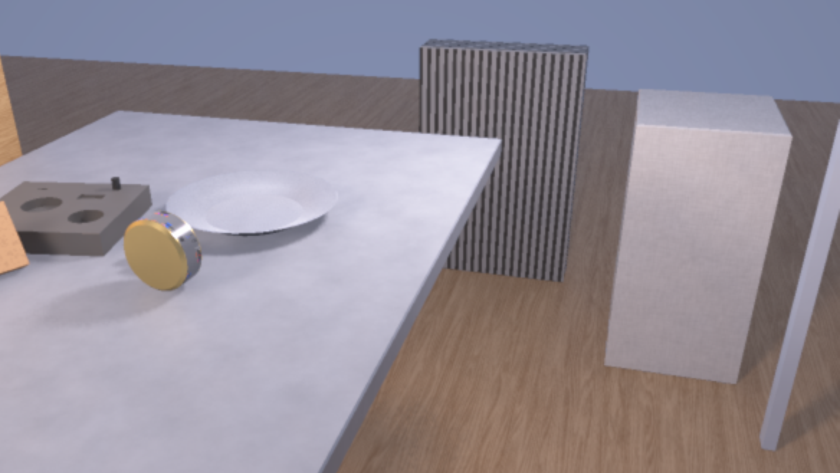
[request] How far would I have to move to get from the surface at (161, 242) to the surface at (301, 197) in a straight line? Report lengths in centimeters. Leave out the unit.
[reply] 29.9
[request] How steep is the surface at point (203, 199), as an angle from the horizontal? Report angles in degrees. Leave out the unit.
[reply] 23
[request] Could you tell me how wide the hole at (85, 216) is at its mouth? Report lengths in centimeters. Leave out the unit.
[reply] 4.4
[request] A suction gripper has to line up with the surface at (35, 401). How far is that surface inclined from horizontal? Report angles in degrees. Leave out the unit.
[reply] 0
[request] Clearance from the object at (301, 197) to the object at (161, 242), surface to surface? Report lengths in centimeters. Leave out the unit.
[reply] 8.0
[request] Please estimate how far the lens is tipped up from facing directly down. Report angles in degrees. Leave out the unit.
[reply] 66
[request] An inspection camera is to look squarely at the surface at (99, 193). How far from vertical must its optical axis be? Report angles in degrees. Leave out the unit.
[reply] 4
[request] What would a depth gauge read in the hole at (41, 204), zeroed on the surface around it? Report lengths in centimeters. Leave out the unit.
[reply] 1.3
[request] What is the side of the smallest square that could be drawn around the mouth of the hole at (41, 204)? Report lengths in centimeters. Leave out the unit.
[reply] 5.2
